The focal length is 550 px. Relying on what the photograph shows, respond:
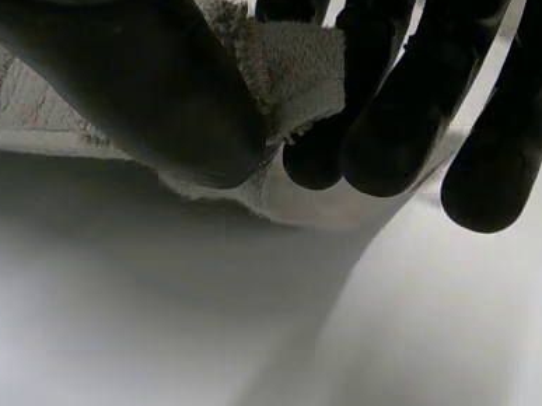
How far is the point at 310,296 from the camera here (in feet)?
0.916

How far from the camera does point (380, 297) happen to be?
0.287 metres

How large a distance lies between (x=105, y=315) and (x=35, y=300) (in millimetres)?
33

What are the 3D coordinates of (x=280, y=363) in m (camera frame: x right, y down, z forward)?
(0.005, 0.073, 0.249)

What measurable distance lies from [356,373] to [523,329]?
0.103 metres

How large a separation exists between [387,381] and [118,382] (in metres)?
0.120

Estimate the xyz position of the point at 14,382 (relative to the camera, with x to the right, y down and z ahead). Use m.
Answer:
(-0.105, 0.074, 0.229)

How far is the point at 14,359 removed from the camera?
0.236 m

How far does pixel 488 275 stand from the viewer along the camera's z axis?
1.035ft

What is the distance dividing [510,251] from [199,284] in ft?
0.641

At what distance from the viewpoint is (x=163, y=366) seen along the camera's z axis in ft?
0.793

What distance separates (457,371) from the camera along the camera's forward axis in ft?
0.852

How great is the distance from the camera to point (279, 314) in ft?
0.881

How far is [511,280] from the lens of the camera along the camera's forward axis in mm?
315

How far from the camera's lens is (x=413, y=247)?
32.1 cm

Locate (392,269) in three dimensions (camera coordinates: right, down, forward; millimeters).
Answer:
(68, 37, 304)

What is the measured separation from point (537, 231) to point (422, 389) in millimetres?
170
